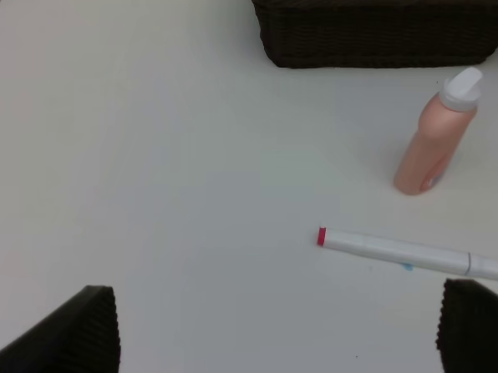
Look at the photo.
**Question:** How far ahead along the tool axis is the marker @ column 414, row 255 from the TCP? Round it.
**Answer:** ~10 inches

